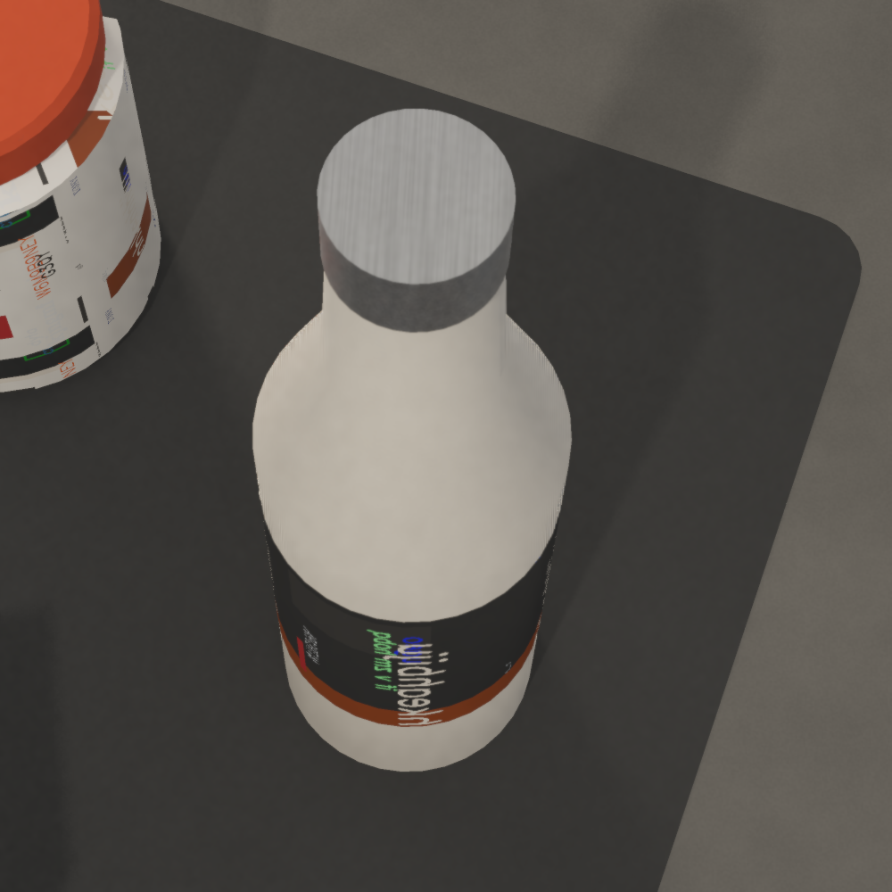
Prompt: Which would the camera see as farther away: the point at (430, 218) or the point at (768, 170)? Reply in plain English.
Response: Seen from the camera, of the point at (430, 218) and the point at (768, 170) the further one is the point at (768, 170).

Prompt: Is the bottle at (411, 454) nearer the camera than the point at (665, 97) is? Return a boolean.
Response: true

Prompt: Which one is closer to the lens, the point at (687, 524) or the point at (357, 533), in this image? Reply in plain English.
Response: Of the point at (687, 524) and the point at (357, 533), the one in front from the camera's view is the point at (357, 533).

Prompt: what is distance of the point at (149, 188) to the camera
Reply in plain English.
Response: The point at (149, 188) is at a depth of 57.1 centimeters.

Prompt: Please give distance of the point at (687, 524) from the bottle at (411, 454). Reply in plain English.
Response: The estimated distance from the bottle at (411, 454) to the point at (687, 524) is 19.2 centimeters.

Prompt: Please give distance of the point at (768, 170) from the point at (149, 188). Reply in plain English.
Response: The distance separating the point at (768, 170) and the point at (149, 188) is roughly 16.5 centimeters.

